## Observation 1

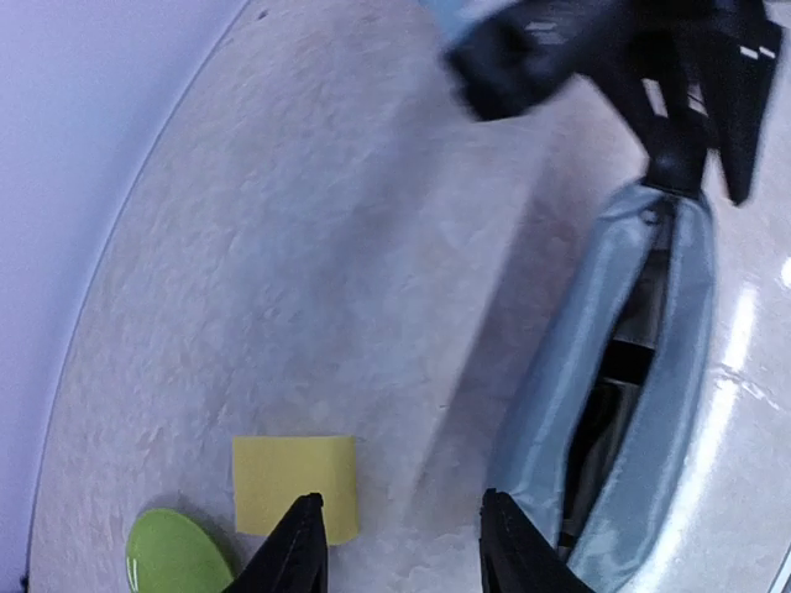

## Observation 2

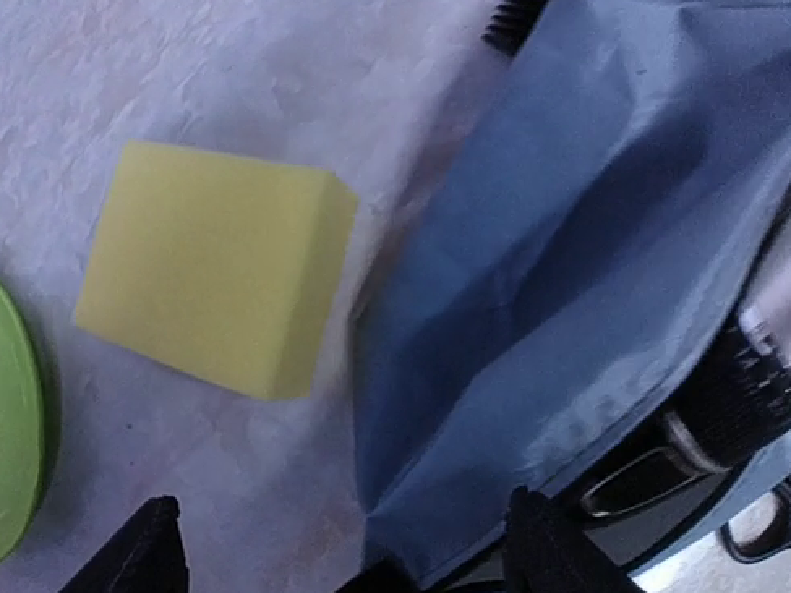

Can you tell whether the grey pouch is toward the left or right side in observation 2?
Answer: Right
